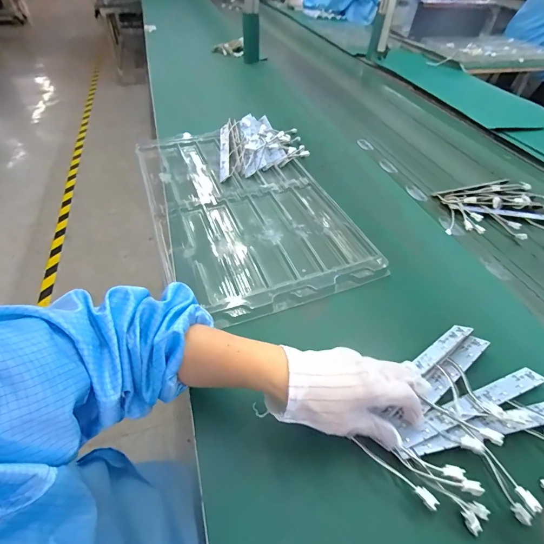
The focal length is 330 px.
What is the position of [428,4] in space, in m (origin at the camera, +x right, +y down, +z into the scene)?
(0.661, -1.133, 1.377)

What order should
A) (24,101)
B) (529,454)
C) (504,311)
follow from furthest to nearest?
(24,101) > (504,311) > (529,454)

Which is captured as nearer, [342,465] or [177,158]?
[342,465]

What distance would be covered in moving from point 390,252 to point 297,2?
2108mm

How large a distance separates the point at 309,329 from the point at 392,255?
0.188 metres

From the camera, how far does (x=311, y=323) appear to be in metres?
0.497

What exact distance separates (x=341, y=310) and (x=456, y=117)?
0.762 m

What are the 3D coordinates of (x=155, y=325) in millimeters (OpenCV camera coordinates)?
(-107, 49, 298)

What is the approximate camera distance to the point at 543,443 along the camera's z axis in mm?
321

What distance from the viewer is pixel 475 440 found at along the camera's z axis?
30.9 centimetres

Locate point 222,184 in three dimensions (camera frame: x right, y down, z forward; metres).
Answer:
(-0.096, -0.171, 0.634)

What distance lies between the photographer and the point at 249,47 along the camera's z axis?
1.153 metres

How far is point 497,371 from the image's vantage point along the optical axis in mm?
407

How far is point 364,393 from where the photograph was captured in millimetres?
284

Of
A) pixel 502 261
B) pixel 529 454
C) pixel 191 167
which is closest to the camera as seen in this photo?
pixel 529 454

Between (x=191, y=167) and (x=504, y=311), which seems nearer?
(x=504, y=311)

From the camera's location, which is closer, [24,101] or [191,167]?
[191,167]

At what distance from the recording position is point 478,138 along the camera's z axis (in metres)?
0.860

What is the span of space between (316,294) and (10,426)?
341mm

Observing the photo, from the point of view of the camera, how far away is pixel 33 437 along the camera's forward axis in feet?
0.724

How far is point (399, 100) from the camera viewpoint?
0.985 metres

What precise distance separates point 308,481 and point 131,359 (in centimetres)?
19.9

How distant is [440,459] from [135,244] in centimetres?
147.2
